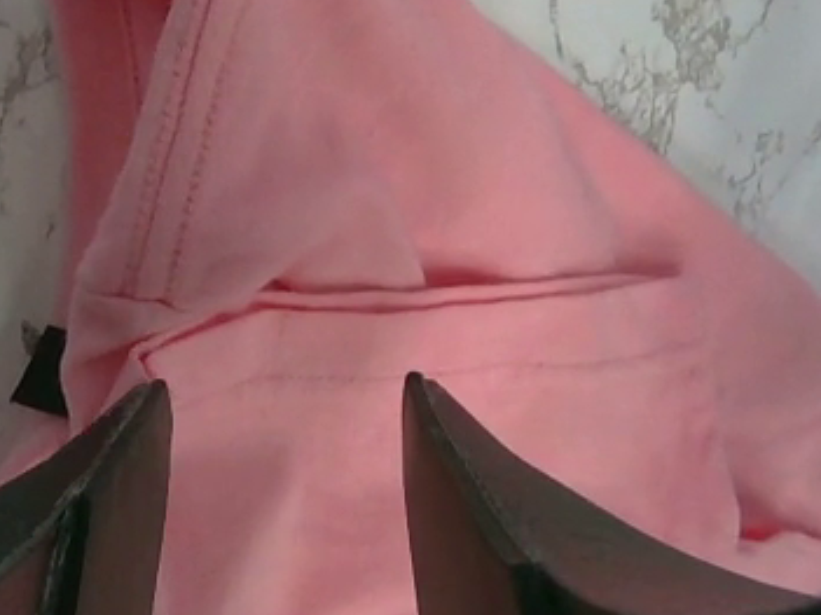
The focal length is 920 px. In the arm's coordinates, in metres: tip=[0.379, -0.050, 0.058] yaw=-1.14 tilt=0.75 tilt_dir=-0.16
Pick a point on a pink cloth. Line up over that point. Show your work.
Pink cloth: pixel (337, 192)
Where the gripper would land: (220, 356)
Error right in the image ≈ 0.023 m
Error up in the image ≈ 0.030 m
Image right, in the arm's axes = (cos(yaw), sin(yaw)) = (cos(-1.14), sin(-1.14)) = (0.418, -0.909)
Image up, in the arm's axes = (-sin(yaw), cos(yaw)) = (0.909, 0.418)
Move = error right * image right + error up * image up = 0.023 * (0.418, -0.909) + 0.030 * (0.909, 0.418) = (0.037, -0.008) m
Goal = tip + move = (0.379, -0.050) + (0.037, -0.008) = (0.416, -0.058) m
Distance to move = sqrt(0.037^2 + (-0.008)^2) = 0.038 m
Lined up before the move (within 0.02 m)? 0.038 >= 0.02, so no
